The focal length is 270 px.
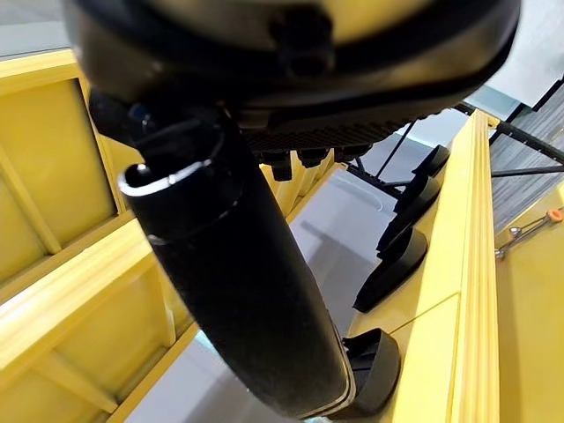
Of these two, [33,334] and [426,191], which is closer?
[33,334]

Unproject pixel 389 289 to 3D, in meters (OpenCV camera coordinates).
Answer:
(0.227, 0.146, 0.556)

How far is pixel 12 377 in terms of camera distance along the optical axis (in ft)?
0.683

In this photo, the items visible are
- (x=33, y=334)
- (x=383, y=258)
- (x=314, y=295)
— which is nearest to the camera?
(x=314, y=295)

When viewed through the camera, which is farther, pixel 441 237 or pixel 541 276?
pixel 541 276

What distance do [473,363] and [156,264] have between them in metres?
0.386

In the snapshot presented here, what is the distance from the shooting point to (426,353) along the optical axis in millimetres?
336

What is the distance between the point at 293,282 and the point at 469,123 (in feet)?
3.475

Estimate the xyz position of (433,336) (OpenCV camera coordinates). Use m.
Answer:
(0.197, 0.152, 0.345)

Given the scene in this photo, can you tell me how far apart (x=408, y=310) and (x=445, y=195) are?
1.136 ft

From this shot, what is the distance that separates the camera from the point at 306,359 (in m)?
0.069

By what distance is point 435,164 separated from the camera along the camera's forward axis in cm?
82.6

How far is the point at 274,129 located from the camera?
2.50 inches

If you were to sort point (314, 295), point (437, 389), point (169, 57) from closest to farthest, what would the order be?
1. point (169, 57)
2. point (314, 295)
3. point (437, 389)

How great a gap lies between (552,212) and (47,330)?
3.456 ft

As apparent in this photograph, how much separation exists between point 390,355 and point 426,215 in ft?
1.394

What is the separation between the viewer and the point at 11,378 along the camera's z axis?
0.681ft

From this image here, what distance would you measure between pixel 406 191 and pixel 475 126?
10.41 inches

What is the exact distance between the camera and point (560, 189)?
771mm

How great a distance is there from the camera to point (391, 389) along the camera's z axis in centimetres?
34.9

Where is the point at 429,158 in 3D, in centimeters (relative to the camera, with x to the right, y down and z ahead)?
(49.3, -20.6, 88.6)

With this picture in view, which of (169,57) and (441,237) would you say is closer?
(169,57)

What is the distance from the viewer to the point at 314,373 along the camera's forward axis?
72 mm
